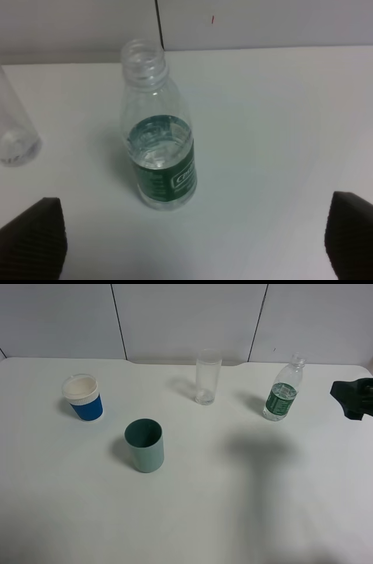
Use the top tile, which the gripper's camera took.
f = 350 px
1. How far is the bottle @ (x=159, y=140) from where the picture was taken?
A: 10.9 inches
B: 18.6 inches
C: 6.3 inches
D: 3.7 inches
A: 10.9 inches
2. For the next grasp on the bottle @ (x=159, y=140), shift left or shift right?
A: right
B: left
B: left
